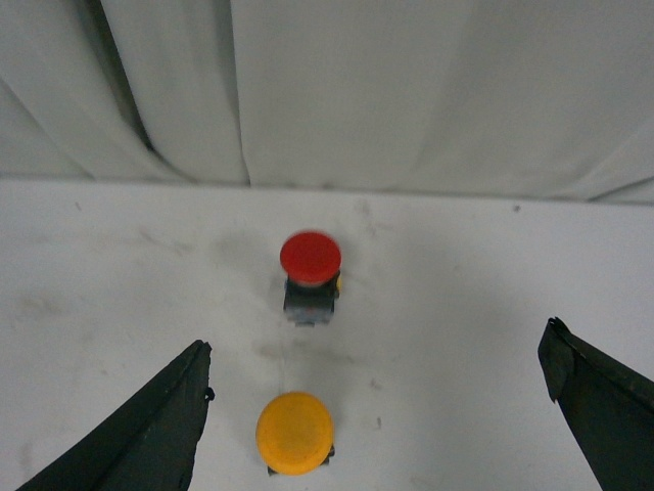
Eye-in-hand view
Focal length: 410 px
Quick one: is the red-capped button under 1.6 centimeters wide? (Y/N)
N

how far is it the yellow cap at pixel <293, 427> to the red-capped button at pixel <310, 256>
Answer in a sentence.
The yellow cap at pixel <293, 427> and the red-capped button at pixel <310, 256> are 9.9 centimeters apart.

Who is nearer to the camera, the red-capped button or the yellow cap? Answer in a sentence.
In this photo, of the red-capped button and the yellow cap, the one closer to the camera is the yellow cap.

